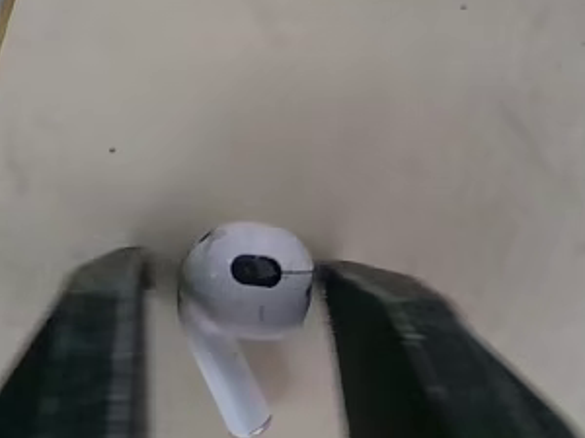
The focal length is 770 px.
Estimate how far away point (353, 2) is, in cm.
10.0
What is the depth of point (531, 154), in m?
0.104
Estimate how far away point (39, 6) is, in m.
0.097
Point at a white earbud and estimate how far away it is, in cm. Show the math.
Location: (246, 279)
Edges: (211, 388), (265, 226)
Span in the image = √((265 - 211)² + (388 - 226)²) = 171 px
True span ≈ 2.4 cm
Depth = focal length × true span / span in the image = 770 × 2.4 / 171 = 10.8 cm
